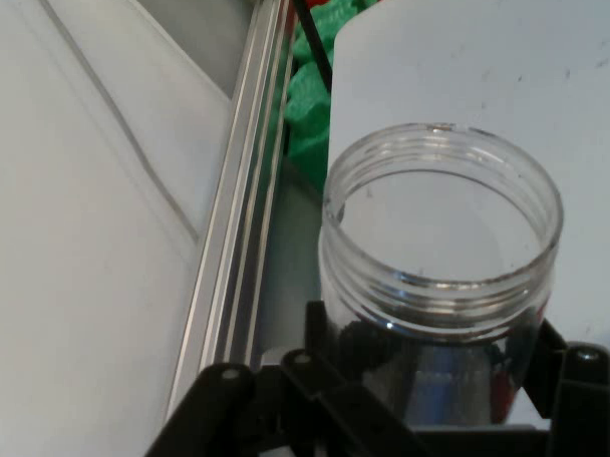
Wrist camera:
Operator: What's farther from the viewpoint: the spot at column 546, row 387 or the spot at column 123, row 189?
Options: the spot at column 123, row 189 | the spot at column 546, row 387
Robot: the spot at column 123, row 189
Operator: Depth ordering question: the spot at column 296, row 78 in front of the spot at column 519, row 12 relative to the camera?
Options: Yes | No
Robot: No
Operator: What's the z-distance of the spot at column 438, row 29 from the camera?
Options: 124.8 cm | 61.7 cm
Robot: 61.7 cm
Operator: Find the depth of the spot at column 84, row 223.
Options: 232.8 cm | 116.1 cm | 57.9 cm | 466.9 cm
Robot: 57.9 cm
